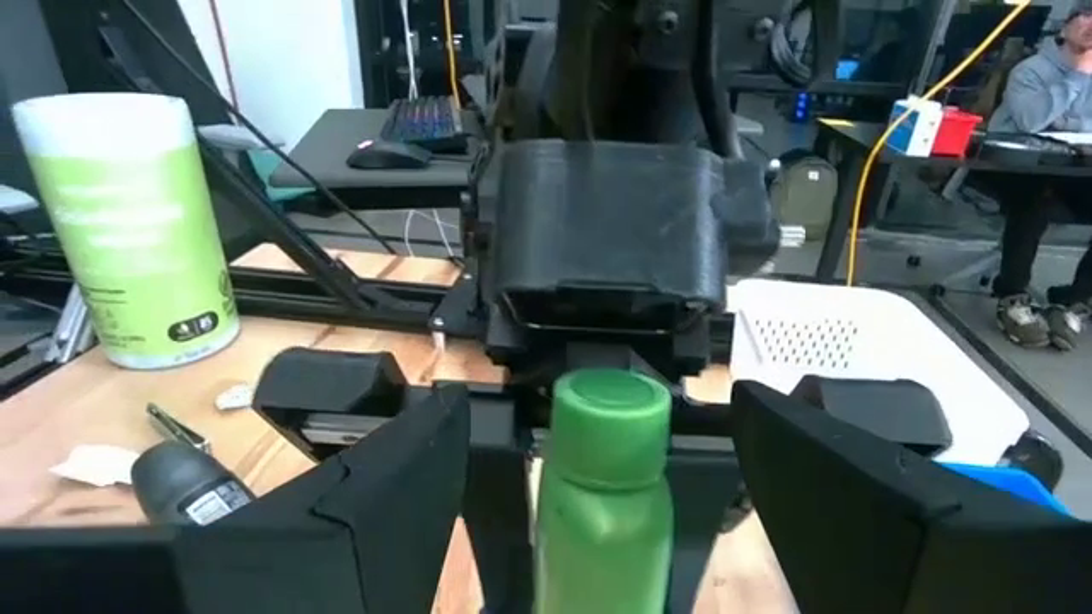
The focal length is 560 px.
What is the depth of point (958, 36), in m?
3.054
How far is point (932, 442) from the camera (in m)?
0.133
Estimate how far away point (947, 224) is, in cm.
331.4
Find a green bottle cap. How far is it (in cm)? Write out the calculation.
Pixel: (611, 403)
Opposite edges: (552, 422), (667, 435)
Size in pixels = √((667 - 552)² + (435 - 422)²) = 116 px
Actual size ≈ 2.2 cm
Depth = focal length × actual size / size in pixels = 560 × 2.2 / 116 = 10.6 cm
